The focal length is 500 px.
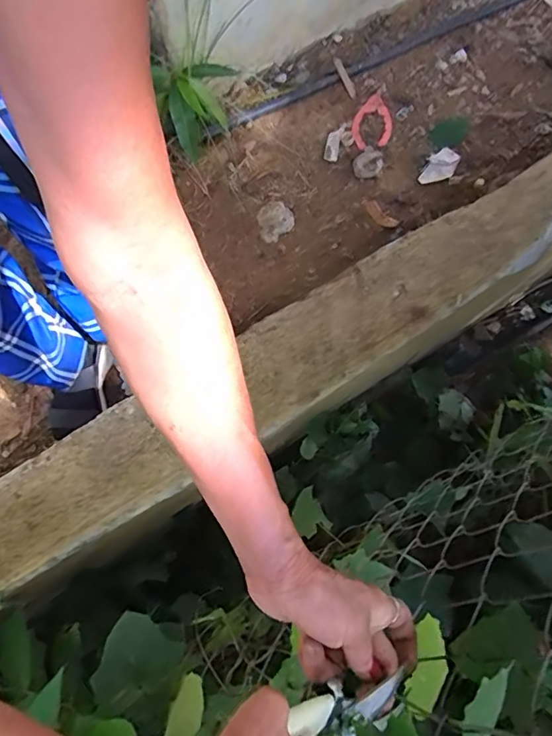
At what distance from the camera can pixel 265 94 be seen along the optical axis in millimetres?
1153

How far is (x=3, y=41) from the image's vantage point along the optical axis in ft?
0.622

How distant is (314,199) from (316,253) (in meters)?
0.128

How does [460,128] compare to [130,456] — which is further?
[460,128]

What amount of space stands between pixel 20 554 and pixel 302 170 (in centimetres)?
89.8

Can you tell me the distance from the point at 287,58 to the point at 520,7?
0.611m

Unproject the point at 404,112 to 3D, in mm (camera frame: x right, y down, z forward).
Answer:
(294, -587, 1158)

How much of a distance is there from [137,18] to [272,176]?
3.014 feet

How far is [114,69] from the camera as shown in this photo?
0.649ft

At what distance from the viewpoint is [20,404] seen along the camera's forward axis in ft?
3.178

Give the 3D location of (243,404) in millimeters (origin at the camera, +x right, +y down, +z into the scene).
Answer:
(-19, 22, 301)

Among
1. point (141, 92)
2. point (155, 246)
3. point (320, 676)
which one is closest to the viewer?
point (141, 92)

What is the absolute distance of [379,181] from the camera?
3.620ft

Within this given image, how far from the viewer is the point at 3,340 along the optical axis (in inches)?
29.04

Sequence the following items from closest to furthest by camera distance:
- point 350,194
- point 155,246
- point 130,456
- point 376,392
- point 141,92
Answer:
point 141,92 → point 155,246 → point 130,456 → point 350,194 → point 376,392

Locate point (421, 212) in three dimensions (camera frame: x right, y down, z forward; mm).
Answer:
(310, -332, 1077)

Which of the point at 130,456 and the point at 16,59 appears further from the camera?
the point at 130,456

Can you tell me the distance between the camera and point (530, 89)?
3.998ft

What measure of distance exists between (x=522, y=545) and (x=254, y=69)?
3.662 feet

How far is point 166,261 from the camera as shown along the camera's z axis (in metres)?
0.267

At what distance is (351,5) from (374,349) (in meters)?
0.939

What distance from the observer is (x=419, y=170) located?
1111 mm

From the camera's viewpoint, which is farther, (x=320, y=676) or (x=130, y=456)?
(x=130, y=456)
